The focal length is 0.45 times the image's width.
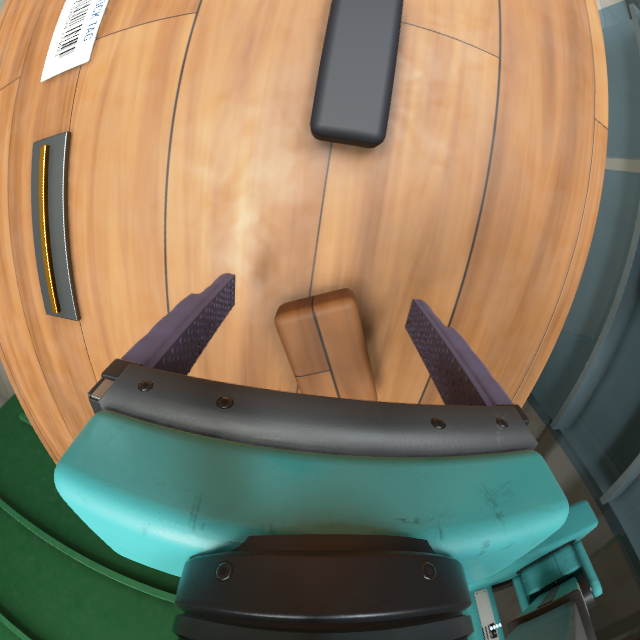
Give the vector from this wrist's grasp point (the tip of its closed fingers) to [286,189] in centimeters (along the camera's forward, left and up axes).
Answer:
(1.0, 3.0, 9.2)

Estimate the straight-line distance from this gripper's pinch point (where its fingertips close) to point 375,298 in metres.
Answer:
0.07

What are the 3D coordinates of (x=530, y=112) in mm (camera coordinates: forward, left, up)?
(172, -200, 197)

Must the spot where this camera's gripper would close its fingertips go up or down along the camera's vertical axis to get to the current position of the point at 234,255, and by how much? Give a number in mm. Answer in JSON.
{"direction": "up", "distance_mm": 43}

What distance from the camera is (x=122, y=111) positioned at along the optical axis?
0.580 ft

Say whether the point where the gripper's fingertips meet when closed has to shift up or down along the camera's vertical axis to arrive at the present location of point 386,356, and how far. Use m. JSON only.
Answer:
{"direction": "down", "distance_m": 0.050}

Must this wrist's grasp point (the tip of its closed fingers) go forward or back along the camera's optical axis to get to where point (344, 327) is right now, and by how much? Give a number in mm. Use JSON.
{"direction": "forward", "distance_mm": 24}

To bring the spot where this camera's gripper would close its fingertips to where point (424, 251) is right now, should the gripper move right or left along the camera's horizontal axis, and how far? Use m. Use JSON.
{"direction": "right", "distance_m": 0.089}

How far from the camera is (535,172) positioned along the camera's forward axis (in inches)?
7.81

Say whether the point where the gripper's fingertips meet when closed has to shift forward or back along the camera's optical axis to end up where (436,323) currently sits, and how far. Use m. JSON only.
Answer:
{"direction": "back", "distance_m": 0.040}

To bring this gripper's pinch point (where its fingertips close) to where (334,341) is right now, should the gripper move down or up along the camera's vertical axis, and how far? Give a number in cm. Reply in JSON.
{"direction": "down", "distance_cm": 3.1}

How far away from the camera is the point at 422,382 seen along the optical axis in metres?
0.30

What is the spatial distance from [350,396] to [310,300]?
0.10 metres

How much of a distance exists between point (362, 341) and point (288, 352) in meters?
0.06

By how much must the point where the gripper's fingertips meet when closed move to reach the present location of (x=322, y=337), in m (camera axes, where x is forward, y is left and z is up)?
(0.028, 0.000, -0.028)

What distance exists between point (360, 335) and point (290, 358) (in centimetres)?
6.3

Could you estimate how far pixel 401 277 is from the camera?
249mm

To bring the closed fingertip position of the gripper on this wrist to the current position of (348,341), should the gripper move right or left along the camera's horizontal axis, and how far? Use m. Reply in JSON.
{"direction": "right", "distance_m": 0.021}

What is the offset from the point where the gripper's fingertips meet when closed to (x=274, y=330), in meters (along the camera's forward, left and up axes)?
(0.065, 0.046, -0.024)

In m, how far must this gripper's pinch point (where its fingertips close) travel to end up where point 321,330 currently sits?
0.03
